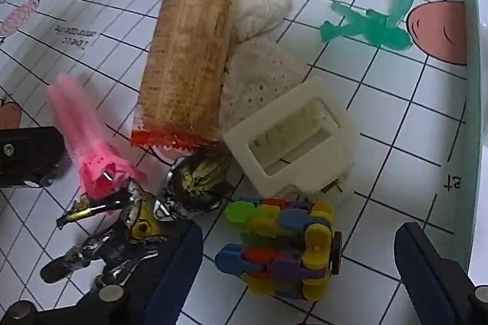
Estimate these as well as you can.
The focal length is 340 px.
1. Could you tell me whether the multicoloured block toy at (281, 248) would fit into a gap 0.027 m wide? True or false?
False
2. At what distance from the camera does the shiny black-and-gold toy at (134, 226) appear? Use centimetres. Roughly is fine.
12 cm
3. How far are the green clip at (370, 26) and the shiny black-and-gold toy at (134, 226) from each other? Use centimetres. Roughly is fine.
16 cm
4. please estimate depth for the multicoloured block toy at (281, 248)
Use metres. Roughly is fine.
0.11 m
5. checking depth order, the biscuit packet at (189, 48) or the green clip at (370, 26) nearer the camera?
The biscuit packet
